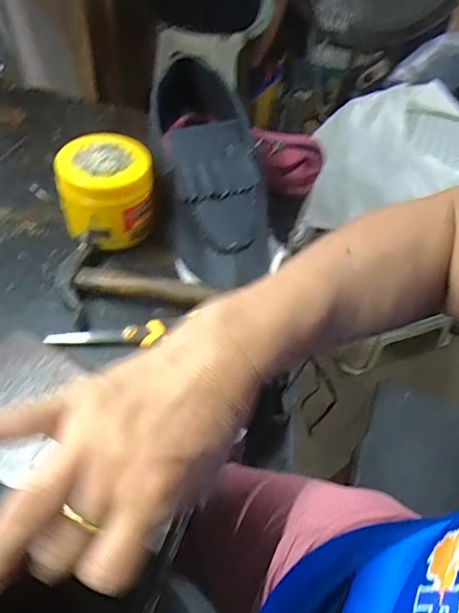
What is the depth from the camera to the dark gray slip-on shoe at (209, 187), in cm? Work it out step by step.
Edges: (187, 56), (232, 288)
Actual size across the view ≈ 27.5 cm
Apparent size = √((232 - 187)² + (288 - 56)²) = 236 px
Focal length ≈ 470 px
Depth = focal length × actual size / apparent size = 470 × 27.5 / 236 = 54.8 cm
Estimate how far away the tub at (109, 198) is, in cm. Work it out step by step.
Edges: (103, 132), (103, 250)
Actual size across the view ≈ 13.0 cm
Apparent size = 250 - 132 = 118 px
Depth = focal length × actual size / apparent size = 470 × 13.0 / 118 = 51.8 cm
